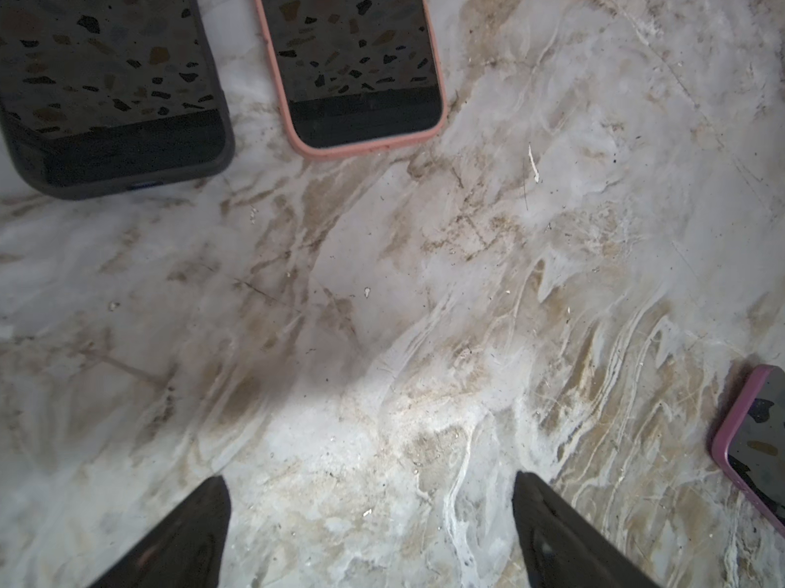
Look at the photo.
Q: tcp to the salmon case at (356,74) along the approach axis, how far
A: 10.7 cm
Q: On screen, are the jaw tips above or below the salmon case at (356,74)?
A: below
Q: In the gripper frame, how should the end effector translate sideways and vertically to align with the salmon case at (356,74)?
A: left by 0.5 cm, up by 10.7 cm
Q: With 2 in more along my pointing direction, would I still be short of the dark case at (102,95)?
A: yep
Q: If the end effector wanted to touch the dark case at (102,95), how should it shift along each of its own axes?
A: left by 9.8 cm, up by 9.8 cm, forward by 8.2 cm
